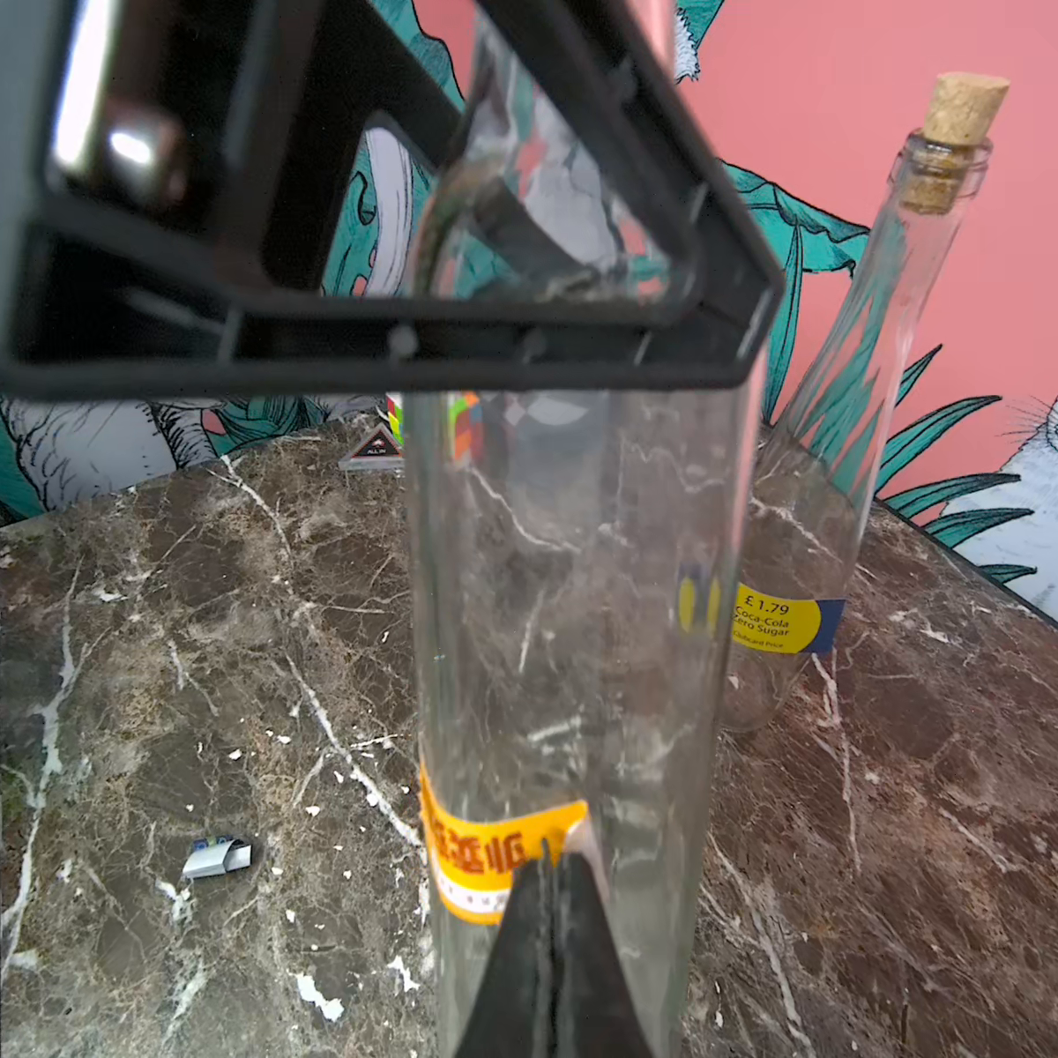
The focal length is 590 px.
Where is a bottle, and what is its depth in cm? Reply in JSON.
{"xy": [927, 189], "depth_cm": 20.3}
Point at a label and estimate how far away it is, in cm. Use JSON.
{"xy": [779, 626], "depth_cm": 32.2}
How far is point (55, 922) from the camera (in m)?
0.324
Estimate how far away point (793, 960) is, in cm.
32.0
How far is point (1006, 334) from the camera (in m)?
0.465
